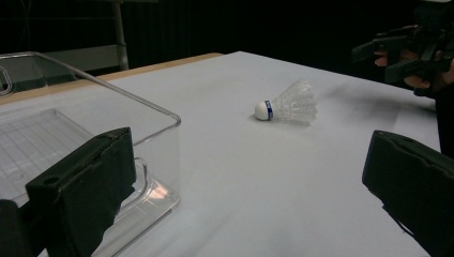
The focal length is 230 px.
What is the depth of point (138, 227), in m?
0.167
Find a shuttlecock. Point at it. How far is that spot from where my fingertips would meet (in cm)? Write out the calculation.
Where the fingertips would meet: pixel (246, 144), depth ≈ 11.4 cm
Shuttlecock: pixel (290, 107), depth ≈ 32.1 cm
Ahead = object depth − fingertip depth = 32.1 − 11.4 = 20.7 cm
Right of the fingertips ≈ 7.8 cm
Down from the fingertips ≈ -3.7 cm
Total distance = √(ahead² + right² + down²) = √(20.7² + 7.8² + (-3.7)²) = 22.4 cm
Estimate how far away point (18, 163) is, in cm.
21.7
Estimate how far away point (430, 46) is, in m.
0.338
